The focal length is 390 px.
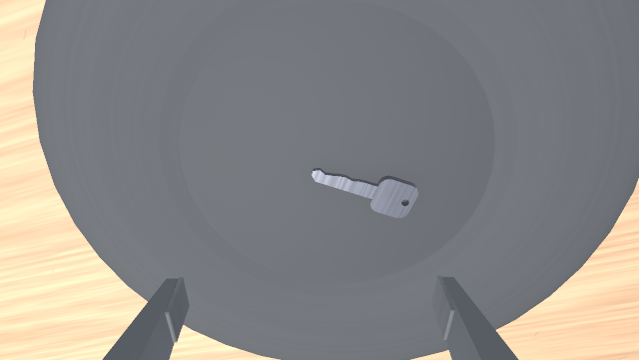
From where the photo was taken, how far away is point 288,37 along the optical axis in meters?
0.164

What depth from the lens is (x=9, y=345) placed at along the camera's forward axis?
11.41 inches

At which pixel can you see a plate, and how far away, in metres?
(354,95), 0.175 metres

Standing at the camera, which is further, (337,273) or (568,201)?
(337,273)

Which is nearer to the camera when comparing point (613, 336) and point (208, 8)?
point (208, 8)

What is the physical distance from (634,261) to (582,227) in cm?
6.5

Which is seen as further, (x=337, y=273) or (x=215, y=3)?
(x=337, y=273)

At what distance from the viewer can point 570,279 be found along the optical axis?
23.0 centimetres

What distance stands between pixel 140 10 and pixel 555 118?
178mm

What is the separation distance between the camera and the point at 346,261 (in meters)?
0.226

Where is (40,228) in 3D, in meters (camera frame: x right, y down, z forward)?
(-0.165, 0.029, 0.230)

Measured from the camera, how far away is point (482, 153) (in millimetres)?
187

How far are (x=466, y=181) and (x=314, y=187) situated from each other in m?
0.077

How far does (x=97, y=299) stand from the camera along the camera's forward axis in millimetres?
259

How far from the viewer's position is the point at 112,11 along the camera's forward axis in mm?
151

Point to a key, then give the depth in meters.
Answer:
(378, 193), 0.197 meters

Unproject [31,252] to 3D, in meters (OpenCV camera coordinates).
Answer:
(-0.178, 0.045, 0.240)

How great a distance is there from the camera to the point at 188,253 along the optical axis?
0.221 m

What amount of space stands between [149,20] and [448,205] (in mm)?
163
